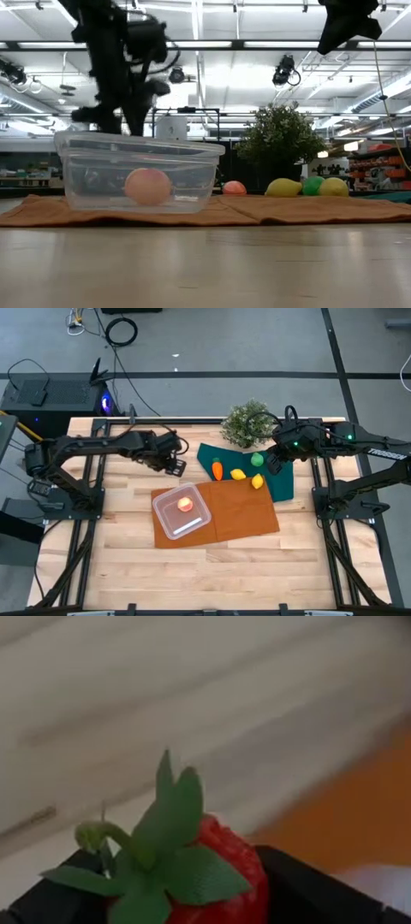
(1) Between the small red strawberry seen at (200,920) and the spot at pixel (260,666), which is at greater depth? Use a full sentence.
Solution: Ranking the small red strawberry seen at (200,920) and the spot at pixel (260,666) by depth, the farther comes out as the spot at pixel (260,666).
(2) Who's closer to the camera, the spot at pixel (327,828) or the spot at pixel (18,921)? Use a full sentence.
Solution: The spot at pixel (327,828) and the spot at pixel (18,921) differ in depth, and the closer of them is the spot at pixel (18,921).
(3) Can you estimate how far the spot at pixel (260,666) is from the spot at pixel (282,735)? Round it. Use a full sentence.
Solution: Measured point to point, the spot at pixel (282,735) and the spot at pixel (260,666) are 3 cm apart.
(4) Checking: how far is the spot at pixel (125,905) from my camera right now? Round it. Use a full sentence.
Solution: The camera sees the spot at pixel (125,905) at a depth of 9 cm.
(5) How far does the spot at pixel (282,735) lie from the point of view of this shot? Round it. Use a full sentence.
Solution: The camera sees the spot at pixel (282,735) at a depth of 22 cm.
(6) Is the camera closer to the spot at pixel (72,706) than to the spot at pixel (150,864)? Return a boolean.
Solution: False
